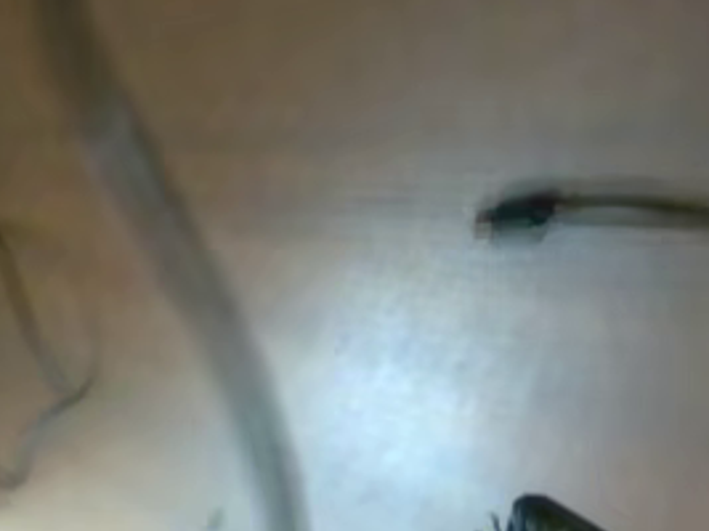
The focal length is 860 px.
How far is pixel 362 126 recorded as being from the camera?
28.7 cm

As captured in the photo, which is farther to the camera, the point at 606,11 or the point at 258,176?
the point at 258,176

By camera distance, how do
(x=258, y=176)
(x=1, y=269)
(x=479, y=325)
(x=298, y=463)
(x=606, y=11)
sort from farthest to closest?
(x=1, y=269), (x=298, y=463), (x=258, y=176), (x=479, y=325), (x=606, y=11)

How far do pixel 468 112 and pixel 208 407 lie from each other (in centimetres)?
22.4

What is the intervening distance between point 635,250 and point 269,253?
0.142 m

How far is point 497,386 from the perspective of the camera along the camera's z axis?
0.301 meters

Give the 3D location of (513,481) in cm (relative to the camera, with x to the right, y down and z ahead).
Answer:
(5.1, 7.3, 31.4)

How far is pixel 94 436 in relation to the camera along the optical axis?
0.526 metres

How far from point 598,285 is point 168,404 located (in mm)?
257

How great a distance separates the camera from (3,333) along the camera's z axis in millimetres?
554

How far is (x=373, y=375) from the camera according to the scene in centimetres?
33.6

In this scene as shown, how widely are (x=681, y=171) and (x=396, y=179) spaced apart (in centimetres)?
8.6

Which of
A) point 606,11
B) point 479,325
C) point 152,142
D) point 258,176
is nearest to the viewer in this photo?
point 606,11

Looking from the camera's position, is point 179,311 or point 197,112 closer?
point 197,112

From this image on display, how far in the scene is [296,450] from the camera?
389mm

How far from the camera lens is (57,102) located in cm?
39.4

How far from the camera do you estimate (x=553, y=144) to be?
249 millimetres

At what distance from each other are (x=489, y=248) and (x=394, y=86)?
57mm

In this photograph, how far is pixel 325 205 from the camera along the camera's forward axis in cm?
31.3

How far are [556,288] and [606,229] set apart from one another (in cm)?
2.6

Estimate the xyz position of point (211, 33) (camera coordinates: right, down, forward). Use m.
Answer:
(-0.052, -0.086, 0.311)

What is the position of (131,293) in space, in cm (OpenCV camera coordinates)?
(-11.2, 1.4, 42.5)

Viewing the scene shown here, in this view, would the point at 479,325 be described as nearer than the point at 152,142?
Yes
